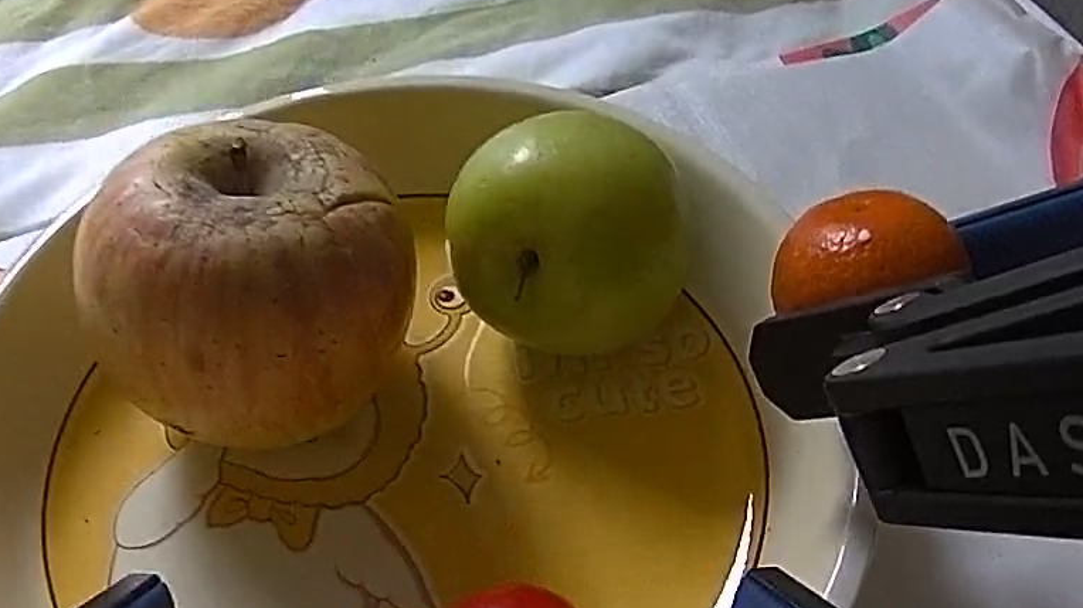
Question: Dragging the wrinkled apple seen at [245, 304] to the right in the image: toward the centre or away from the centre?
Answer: Toward the centre

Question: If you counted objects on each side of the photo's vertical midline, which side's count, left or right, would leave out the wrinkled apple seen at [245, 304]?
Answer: Right

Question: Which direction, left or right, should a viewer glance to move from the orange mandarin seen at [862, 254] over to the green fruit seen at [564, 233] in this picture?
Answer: Left

